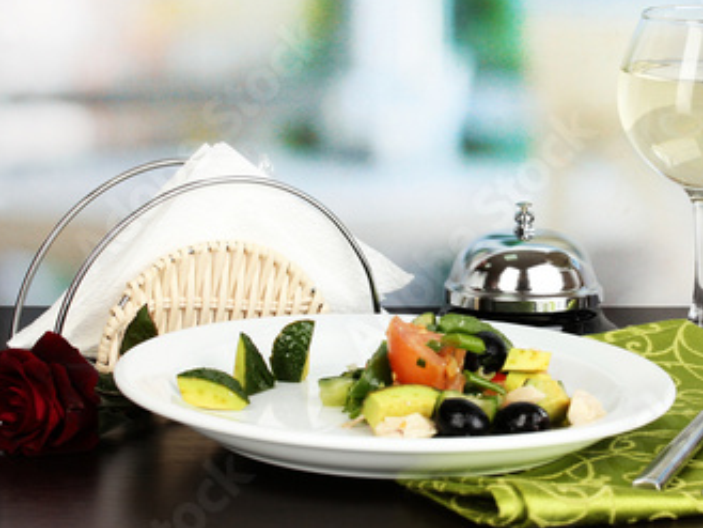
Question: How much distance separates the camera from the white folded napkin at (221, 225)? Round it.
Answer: 104cm

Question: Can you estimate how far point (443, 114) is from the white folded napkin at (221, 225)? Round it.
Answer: 19cm

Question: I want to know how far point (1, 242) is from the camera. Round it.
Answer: 117cm

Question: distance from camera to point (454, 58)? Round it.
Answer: 117cm

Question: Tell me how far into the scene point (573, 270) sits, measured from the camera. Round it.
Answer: 108cm

